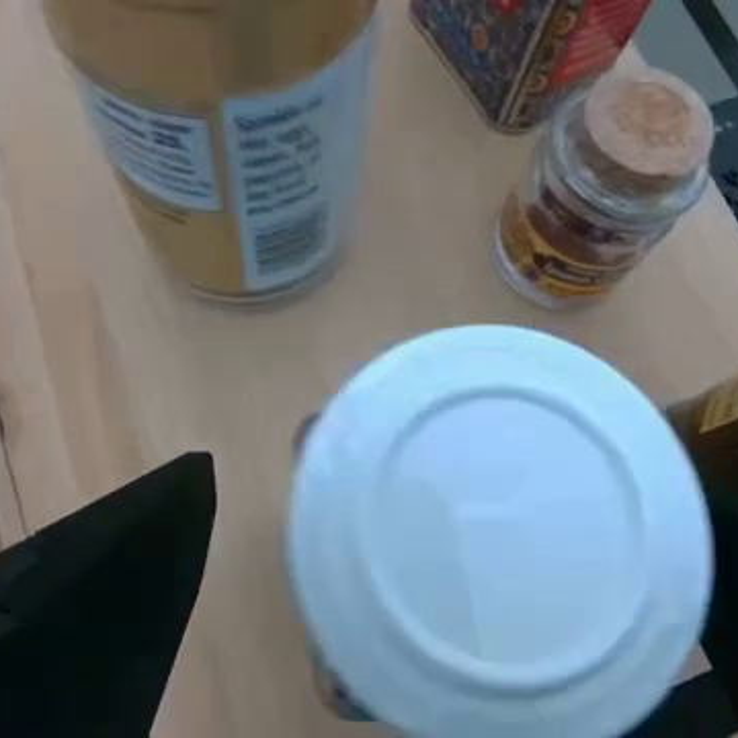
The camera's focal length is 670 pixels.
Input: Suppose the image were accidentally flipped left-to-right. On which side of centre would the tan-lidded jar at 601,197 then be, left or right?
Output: Left
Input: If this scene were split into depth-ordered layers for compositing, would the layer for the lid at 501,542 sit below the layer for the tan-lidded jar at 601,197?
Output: No
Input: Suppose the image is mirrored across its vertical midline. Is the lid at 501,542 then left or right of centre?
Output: Left
